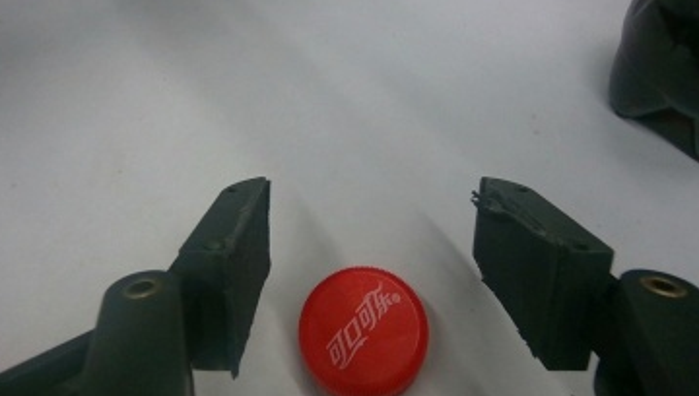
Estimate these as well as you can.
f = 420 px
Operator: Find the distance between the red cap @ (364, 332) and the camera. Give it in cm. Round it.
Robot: Around 10 centimetres
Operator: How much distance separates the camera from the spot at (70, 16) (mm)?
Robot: Around 178 millimetres
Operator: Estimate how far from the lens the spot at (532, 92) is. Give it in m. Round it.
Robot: Around 0.14 metres
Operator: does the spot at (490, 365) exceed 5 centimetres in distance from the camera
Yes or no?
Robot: Yes
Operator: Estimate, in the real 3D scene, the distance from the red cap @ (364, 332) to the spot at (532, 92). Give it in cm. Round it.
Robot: Around 10 centimetres
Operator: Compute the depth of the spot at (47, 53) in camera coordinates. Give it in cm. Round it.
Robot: Around 17 centimetres
